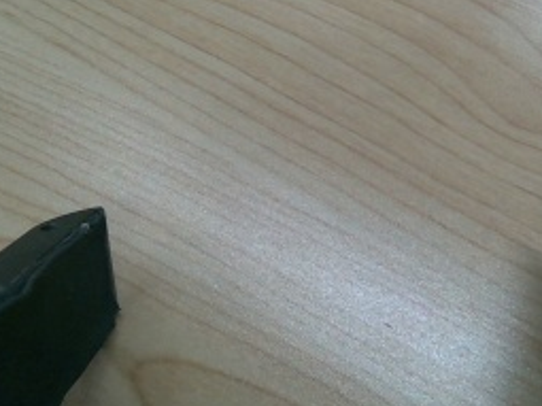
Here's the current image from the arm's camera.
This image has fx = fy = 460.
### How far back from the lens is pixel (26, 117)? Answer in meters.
Looks like 0.123 meters.

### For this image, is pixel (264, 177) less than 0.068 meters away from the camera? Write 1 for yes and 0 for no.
0

